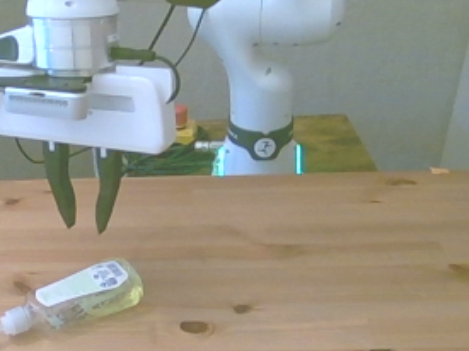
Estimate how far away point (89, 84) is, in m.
0.638
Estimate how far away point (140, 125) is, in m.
0.633
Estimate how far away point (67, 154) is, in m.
0.700
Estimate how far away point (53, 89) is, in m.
0.659
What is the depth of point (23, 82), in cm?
67.0
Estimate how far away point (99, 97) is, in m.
0.642
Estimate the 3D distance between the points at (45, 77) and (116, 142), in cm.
9.3
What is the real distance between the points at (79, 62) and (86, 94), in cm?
4.1
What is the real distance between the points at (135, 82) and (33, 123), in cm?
12.8
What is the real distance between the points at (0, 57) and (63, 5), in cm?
9.4
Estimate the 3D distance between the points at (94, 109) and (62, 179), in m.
0.094
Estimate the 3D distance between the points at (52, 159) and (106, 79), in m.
0.117
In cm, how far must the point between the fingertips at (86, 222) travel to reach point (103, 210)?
3.3
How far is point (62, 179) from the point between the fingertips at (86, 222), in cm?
5.5
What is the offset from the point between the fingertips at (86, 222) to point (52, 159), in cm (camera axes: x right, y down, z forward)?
-3.2, -6.6, -2.9
